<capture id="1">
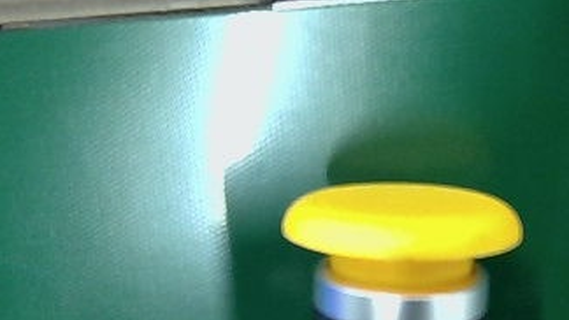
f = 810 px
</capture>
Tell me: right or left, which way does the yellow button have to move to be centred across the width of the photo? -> left
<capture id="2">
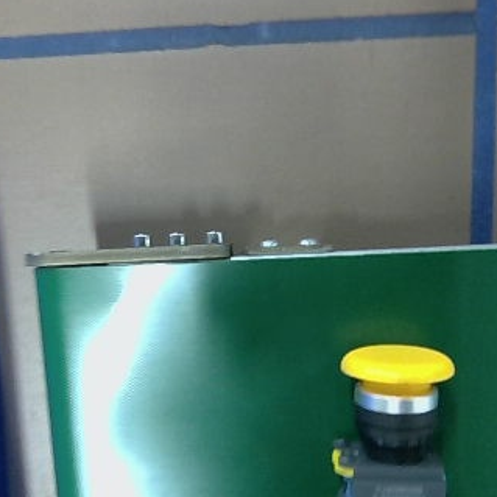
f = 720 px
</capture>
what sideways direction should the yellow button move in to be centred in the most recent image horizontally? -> left
